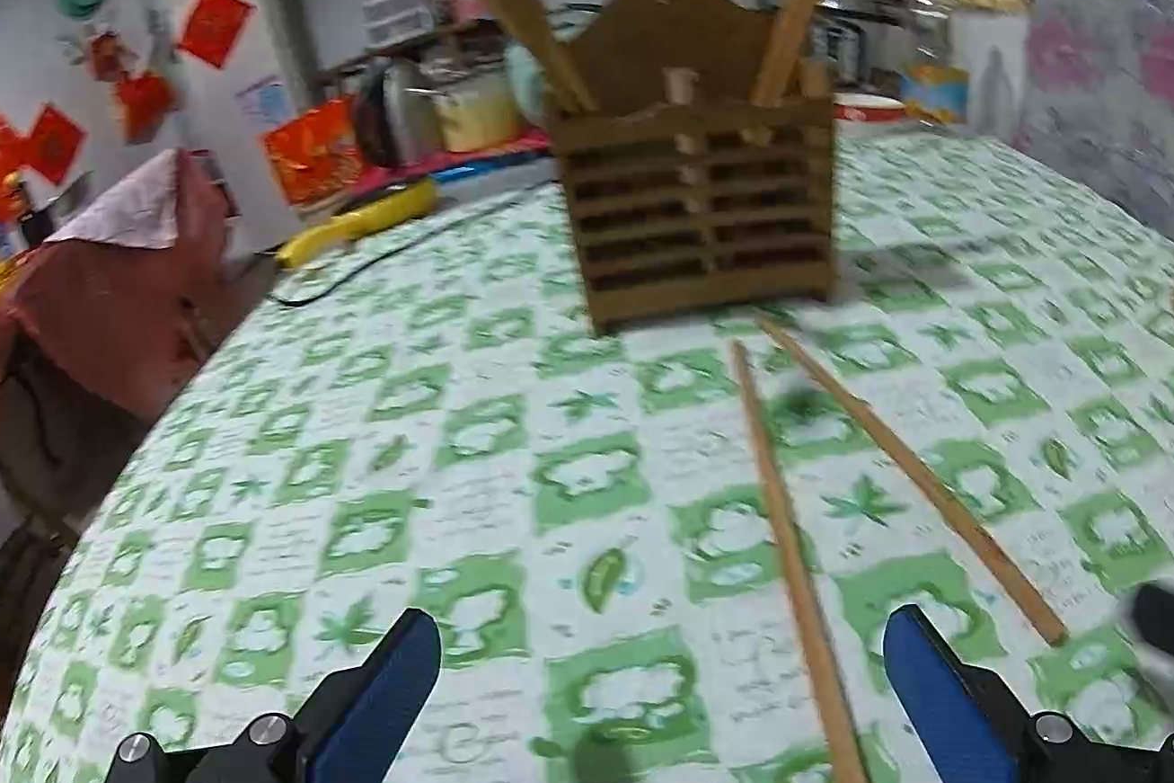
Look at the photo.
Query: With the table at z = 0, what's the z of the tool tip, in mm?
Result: ~32 mm
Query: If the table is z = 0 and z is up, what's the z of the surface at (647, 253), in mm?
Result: ~40 mm
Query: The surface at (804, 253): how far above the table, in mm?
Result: ~25 mm
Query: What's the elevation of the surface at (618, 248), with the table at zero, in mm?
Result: ~44 mm
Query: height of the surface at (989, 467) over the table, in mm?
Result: ~0 mm
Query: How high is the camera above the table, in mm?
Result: ~146 mm
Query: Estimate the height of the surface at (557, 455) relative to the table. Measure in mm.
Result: ~0 mm
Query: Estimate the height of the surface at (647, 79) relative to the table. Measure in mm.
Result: ~126 mm
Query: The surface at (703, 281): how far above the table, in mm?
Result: ~19 mm
